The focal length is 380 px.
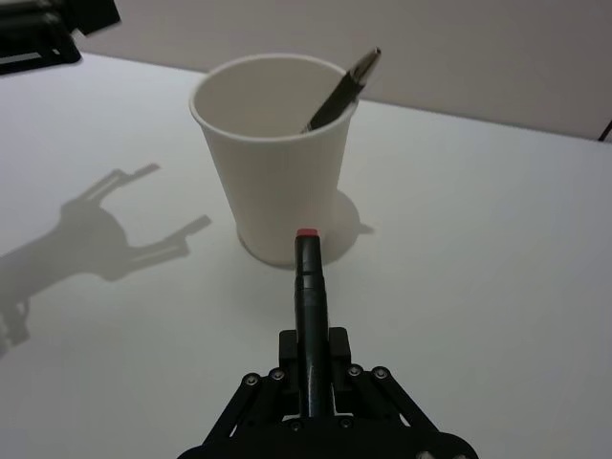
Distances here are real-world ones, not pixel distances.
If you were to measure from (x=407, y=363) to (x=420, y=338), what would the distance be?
1.9 cm

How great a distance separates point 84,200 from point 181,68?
0.740 ft

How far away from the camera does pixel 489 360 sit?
0.726ft

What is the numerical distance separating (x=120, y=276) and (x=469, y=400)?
0.766 feet

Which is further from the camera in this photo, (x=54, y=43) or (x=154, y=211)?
(x=154, y=211)

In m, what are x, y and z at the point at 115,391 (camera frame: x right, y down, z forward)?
(-0.106, 0.090, 0.209)

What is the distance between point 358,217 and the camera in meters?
0.30

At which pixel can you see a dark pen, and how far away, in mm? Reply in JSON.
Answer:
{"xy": [341, 91], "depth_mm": 182}

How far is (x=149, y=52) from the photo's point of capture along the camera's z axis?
451 mm

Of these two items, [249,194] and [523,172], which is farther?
[523,172]

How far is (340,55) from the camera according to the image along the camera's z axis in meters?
0.38

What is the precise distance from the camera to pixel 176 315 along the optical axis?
240 millimetres

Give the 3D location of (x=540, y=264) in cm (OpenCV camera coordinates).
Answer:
(17.0, 2.5, 26.8)

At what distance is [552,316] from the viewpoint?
241mm

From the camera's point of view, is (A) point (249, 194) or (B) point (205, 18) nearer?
(A) point (249, 194)

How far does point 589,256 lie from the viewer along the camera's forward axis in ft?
0.89

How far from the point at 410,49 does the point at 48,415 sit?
391 mm

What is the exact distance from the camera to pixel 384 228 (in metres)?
0.29
